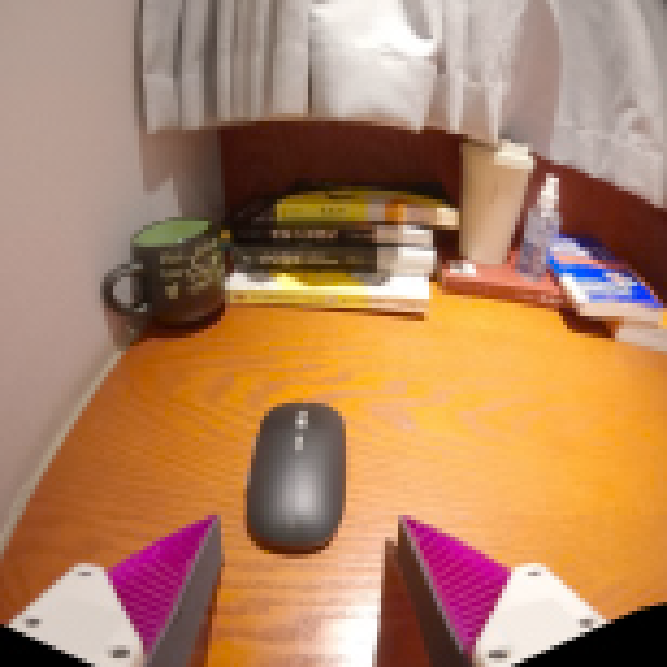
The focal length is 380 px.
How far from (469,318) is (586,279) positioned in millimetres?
180

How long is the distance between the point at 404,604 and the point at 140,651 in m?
0.155

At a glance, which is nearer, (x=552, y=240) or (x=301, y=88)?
(x=301, y=88)

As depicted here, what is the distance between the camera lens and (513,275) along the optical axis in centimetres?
43.1

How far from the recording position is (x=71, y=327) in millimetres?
262

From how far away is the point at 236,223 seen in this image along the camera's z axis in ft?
1.384

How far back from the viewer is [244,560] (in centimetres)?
18.2

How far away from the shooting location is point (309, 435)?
22.5cm

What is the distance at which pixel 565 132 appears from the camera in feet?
1.320

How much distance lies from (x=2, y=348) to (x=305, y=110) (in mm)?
304

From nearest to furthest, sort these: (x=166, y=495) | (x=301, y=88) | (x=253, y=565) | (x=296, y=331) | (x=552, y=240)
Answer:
1. (x=253, y=565)
2. (x=166, y=495)
3. (x=301, y=88)
4. (x=296, y=331)
5. (x=552, y=240)

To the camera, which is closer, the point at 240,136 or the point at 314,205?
the point at 314,205

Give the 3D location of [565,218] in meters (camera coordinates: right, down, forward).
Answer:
(0.374, -0.194, 0.504)

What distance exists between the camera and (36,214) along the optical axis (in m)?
0.205

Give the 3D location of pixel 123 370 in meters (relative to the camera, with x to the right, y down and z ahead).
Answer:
(-0.196, 0.031, 0.316)

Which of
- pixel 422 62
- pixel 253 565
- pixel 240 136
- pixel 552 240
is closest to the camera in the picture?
pixel 253 565

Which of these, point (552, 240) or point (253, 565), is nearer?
point (253, 565)

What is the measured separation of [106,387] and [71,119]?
0.245 metres

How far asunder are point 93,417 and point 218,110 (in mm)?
330

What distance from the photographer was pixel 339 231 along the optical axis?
0.400m

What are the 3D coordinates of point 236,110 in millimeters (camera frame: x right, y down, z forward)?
(-92, -228, 325)

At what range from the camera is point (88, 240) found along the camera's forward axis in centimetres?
27.2

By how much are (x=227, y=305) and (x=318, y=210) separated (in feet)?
0.482
